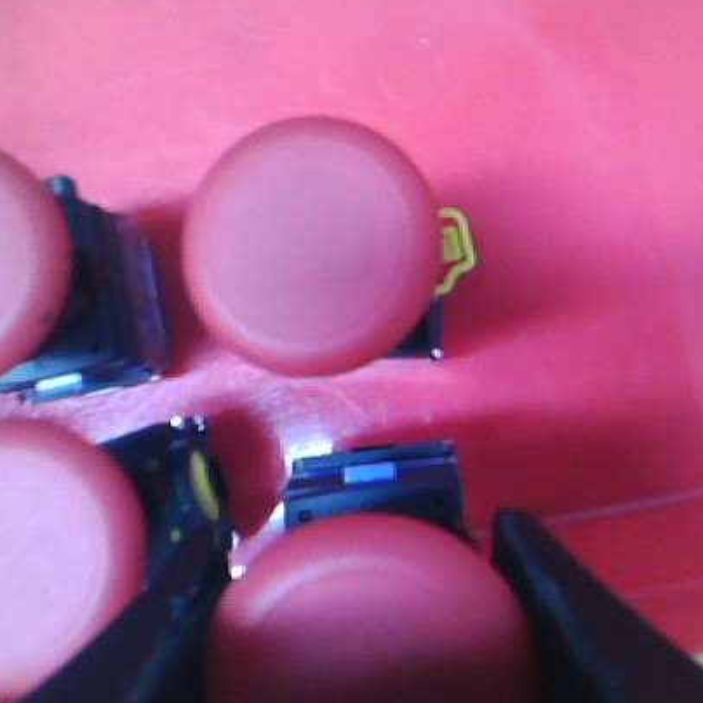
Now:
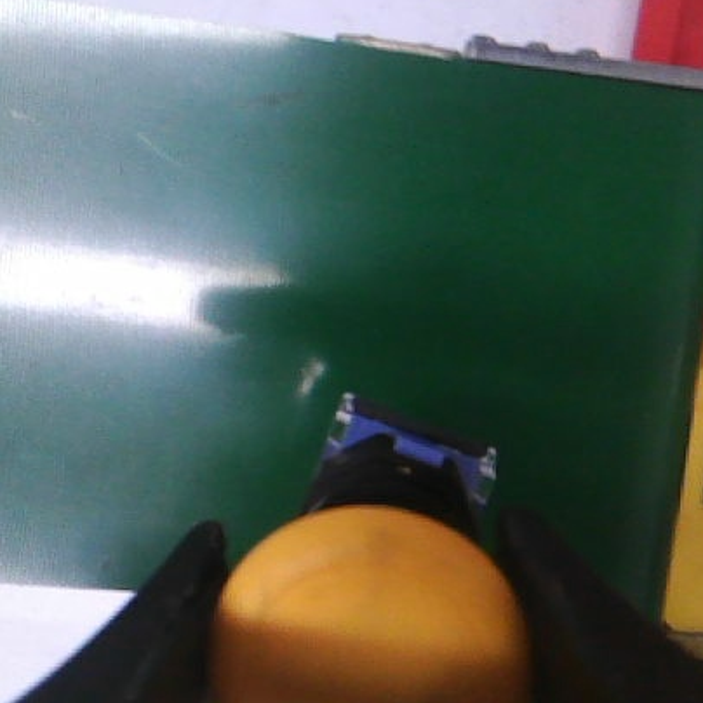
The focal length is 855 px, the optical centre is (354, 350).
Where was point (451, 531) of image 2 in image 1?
on the gripper
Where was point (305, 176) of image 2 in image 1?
out of view
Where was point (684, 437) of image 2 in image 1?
out of view
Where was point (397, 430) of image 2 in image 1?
moved
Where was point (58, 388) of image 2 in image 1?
out of view
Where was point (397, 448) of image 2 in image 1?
moved
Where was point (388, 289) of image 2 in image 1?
out of view
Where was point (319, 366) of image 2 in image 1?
out of view
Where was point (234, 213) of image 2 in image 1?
out of view
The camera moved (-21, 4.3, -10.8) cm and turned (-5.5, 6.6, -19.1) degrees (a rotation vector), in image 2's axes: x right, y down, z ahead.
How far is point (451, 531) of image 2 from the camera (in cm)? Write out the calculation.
Same point in image 1: it moves with the camera, so can't triangulate
Depth by eye ~ 10.0 cm
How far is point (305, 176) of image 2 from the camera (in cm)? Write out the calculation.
Same point in image 1: out of view, so can't triangulate
Depth by eye ~ 21.8 cm
